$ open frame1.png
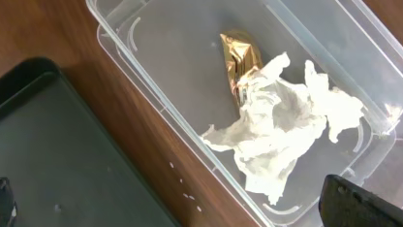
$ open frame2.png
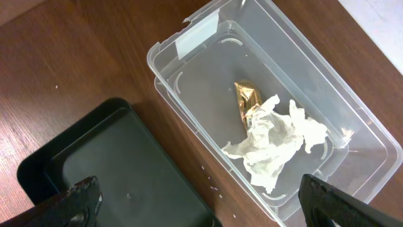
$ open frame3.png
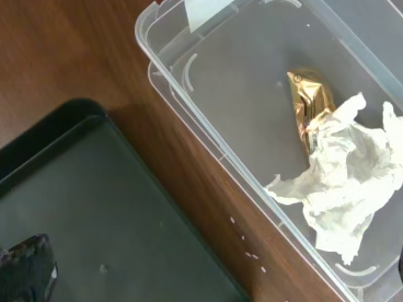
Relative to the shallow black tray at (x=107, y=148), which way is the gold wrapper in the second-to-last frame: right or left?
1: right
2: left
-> 1
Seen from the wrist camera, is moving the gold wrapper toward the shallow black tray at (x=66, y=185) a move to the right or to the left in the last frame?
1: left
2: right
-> 1
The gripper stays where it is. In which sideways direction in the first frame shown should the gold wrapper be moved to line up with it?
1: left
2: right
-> 1
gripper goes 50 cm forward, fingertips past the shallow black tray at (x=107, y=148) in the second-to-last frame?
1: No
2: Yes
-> 2
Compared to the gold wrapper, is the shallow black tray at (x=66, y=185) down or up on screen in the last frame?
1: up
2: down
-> 2
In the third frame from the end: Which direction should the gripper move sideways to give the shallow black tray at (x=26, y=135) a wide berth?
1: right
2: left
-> 1
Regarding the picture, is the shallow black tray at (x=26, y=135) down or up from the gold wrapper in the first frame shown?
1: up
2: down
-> 2
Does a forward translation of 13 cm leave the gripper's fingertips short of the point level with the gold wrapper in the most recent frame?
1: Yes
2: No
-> 1
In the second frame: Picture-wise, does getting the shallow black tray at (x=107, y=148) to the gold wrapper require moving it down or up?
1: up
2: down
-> 1
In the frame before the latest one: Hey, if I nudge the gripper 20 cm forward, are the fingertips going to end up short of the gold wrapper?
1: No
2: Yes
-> 2
